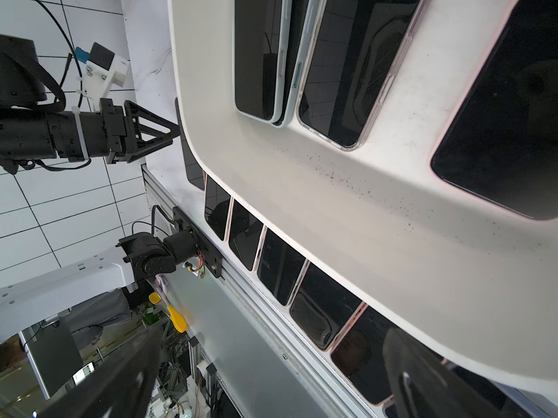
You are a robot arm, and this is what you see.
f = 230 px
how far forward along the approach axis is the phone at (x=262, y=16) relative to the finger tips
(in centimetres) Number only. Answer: 21.3
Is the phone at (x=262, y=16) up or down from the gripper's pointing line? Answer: up
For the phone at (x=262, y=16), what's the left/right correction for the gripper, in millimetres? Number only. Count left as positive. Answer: 13
